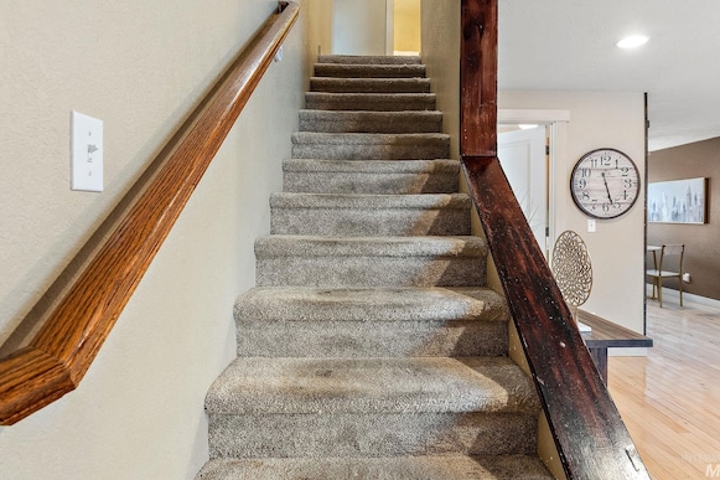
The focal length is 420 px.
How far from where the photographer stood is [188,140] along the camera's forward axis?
3.00ft

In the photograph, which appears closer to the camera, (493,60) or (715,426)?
(493,60)

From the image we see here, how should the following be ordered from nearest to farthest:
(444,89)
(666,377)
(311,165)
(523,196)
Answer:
(311,165) → (444,89) → (666,377) → (523,196)

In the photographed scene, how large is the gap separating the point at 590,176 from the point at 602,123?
49cm

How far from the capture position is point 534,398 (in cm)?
117

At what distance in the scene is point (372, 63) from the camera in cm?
380

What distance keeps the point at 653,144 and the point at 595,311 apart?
4068 millimetres

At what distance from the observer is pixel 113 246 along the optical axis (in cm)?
69

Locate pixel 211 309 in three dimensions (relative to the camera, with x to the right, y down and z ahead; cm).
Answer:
(-43, 20, 122)

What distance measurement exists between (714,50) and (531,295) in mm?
2573

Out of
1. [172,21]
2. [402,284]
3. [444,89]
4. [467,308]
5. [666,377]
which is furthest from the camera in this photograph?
[666,377]

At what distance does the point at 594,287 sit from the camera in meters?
3.66

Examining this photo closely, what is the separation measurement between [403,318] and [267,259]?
0.62m

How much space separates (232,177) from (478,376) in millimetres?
1016

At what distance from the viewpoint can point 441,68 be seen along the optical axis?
2.65 meters

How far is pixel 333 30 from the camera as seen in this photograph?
17.5 ft

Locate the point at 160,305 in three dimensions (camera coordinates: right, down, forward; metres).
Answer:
(-0.43, 0.14, 0.93)

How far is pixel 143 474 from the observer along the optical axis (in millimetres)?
878

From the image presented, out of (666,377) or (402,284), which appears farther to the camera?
(666,377)

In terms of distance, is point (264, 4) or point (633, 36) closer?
point (264, 4)

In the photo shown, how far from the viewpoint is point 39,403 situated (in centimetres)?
53

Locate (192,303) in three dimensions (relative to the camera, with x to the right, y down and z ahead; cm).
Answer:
(-43, 16, 109)

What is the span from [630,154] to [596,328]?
230 centimetres
